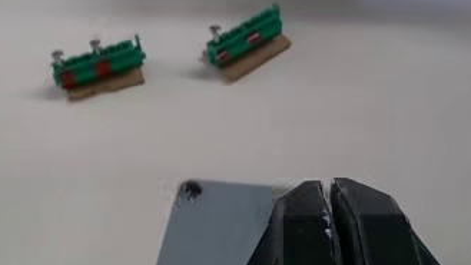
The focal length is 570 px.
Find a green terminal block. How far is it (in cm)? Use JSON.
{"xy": [261, 29], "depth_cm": 31.1}
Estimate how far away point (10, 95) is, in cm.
31.0
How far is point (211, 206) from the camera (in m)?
0.194
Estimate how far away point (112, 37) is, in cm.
33.5
